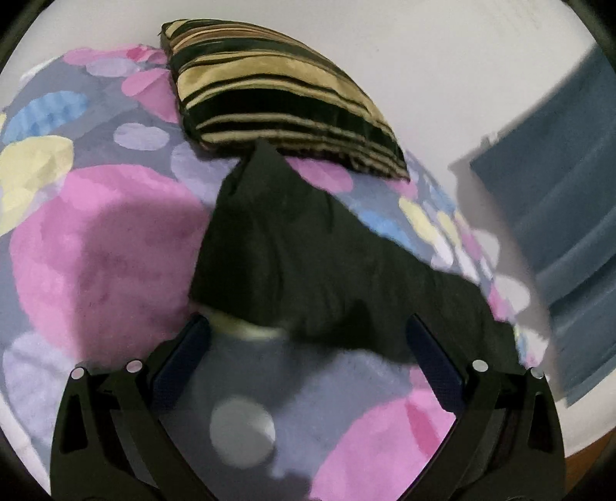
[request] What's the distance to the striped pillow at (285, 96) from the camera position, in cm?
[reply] 17.2 centimetres
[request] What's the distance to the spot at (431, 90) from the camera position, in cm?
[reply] 62.2 centimetres
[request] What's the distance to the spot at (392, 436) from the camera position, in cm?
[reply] 11.8 centimetres
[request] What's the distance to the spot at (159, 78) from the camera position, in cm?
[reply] 17.7 centimetres
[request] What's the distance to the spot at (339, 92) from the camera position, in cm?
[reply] 23.0 centimetres
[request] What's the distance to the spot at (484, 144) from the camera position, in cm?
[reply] 59.3 centimetres
